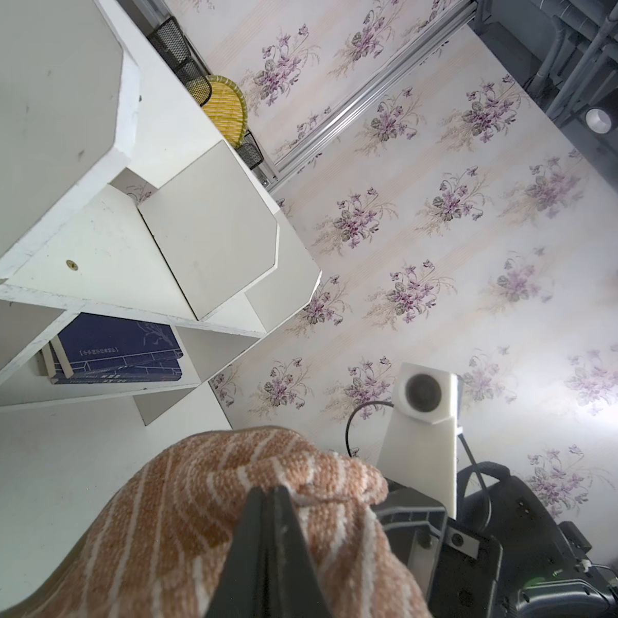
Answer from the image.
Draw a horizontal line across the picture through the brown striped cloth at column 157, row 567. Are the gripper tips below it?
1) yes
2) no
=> 2) no
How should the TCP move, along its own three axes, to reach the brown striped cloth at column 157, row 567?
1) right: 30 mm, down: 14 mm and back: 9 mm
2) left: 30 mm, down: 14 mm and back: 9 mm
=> 2) left: 30 mm, down: 14 mm and back: 9 mm
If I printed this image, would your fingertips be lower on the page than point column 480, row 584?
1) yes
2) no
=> 2) no
